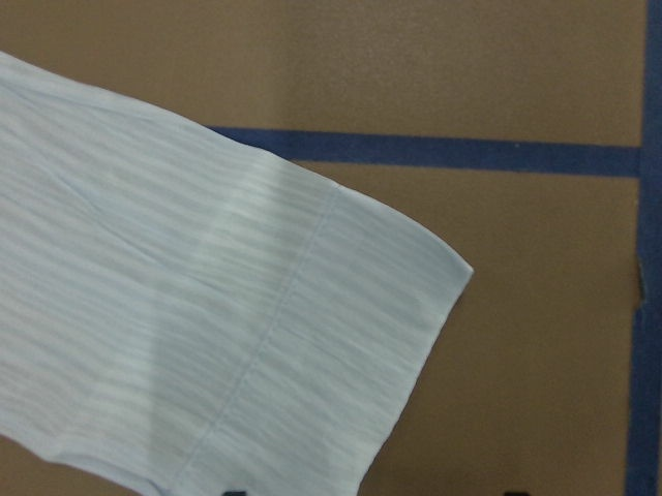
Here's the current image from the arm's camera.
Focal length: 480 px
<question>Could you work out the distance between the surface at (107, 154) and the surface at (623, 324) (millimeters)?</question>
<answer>176</answer>
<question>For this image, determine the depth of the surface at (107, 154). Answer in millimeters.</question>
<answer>161</answer>
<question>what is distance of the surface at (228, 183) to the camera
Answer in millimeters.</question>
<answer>157</answer>
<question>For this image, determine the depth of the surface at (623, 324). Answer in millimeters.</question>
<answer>148</answer>
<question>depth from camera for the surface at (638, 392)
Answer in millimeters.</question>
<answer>147</answer>
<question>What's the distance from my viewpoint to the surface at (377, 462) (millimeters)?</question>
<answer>152</answer>
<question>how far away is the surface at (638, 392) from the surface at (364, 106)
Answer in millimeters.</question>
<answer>124</answer>
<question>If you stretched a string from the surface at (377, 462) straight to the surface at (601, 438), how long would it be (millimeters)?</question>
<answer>70</answer>
